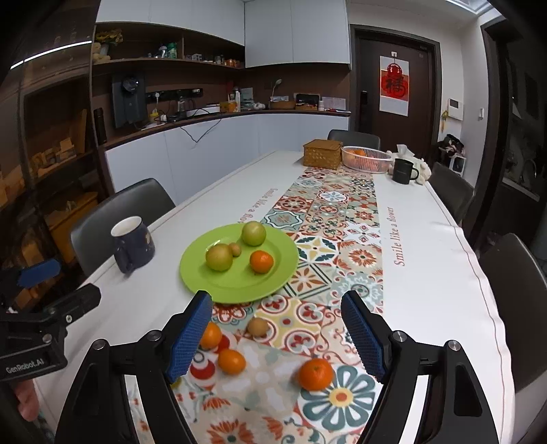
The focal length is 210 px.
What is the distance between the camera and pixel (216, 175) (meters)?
1.518 meters
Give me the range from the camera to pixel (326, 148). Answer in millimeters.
858 millimeters
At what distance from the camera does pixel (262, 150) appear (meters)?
2.064 meters
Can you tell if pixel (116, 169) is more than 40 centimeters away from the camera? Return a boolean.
true
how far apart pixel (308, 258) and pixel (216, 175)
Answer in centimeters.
132.7 centimeters
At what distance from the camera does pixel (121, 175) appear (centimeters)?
79.8 centimeters
